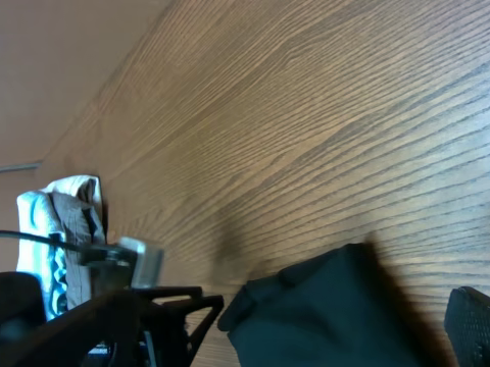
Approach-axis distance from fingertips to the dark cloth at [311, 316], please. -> The axial distance from the jaws to the dark cloth at [311, 316] is 142 mm.
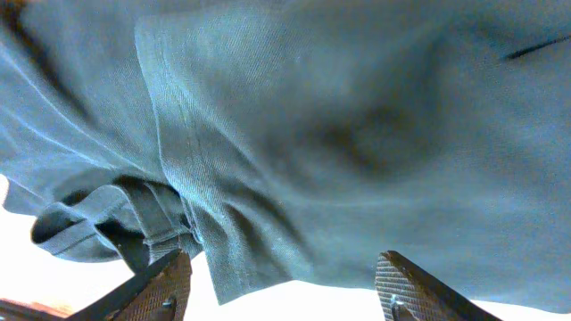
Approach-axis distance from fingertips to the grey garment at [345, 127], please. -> The axial distance from the jaws to the grey garment at [345, 127] is 56 mm.
